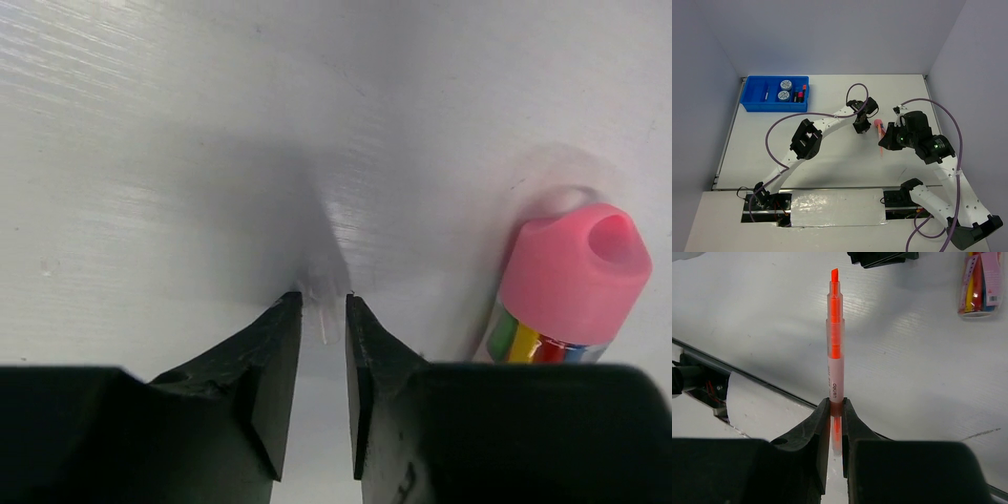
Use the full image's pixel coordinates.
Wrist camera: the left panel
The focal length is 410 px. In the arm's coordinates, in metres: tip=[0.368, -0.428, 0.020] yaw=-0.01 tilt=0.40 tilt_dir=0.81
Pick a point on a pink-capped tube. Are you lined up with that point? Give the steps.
Pink-capped tube: pixel (567, 278)
Spot straight below the gripper: (317, 297)
Offset right in the image ≈ 0.075 m
Offset up in the image ≈ 0.019 m
Image right, in the arm's axes = (cos(yaw), sin(yaw)) = (cos(-0.01), sin(-0.01)) = (1.000, -0.010)
Image up, in the arm's axes = (-sin(yaw), cos(yaw)) = (0.010, 1.000)
Move = offset right × image right + offset up × image up = 0.075 × (1.000, -0.010) + 0.019 × (0.010, 1.000) = (0.075, 0.018) m
Goal = tip + move = (0.368, -0.428) + (0.075, 0.018) = (0.443, -0.410) m
Length of the move = √(0.075² + 0.018²) = 0.077 m
Lined up (within 0.02 m)? 0.077 ≥ 0.02, so no
